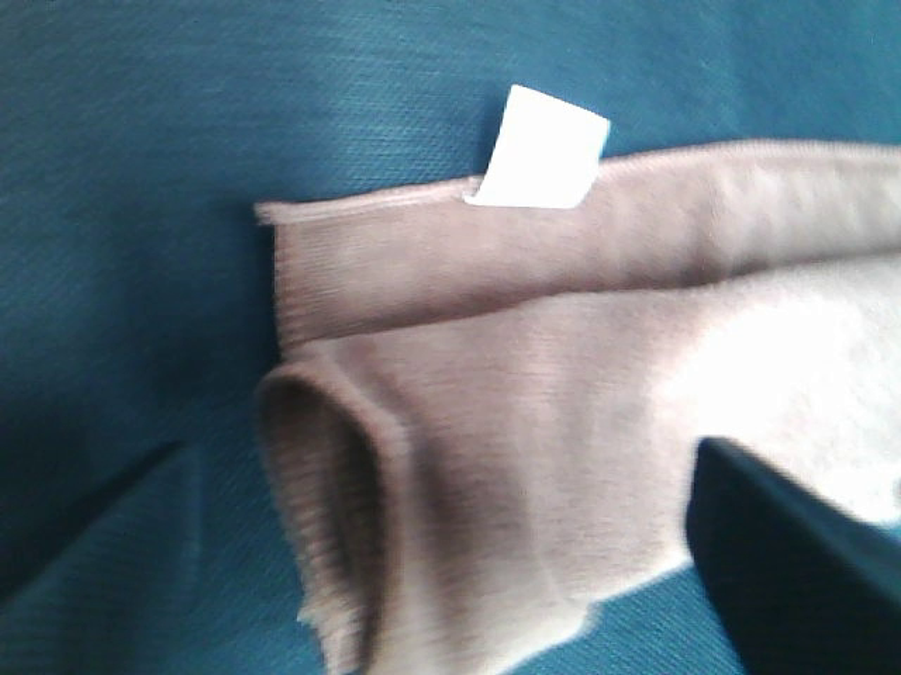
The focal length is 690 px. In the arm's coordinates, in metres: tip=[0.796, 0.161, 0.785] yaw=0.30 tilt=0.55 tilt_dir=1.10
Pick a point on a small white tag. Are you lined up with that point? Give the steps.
Small white tag: at (538, 148)
Where the gripper would land: (361, 442)
Offset right in the picture ≈ 0.050 m
Offset up in the picture ≈ 0.078 m
Picture right, in the arm's axes = (cos(yaw), sin(yaw)) = (cos(0.30), sin(0.30)) = (0.955, 0.296)
Picture up, in the arm's axes = (-sin(yaw), cos(yaw)) = (-0.296, 0.955)
Move = offset right × picture right + offset up × picture up = 0.050 × (0.955, 0.296) + 0.078 × (-0.296, 0.955) = (0.025, 0.089) m
Goal = tip + move = (0.796, 0.161) + (0.025, 0.089) = (0.821, 0.250) m
Distance to move = √(0.025² + 0.089²) = 0.092 m
Lined up (within 0.02 m)? 0.092 ≥ 0.02, so no
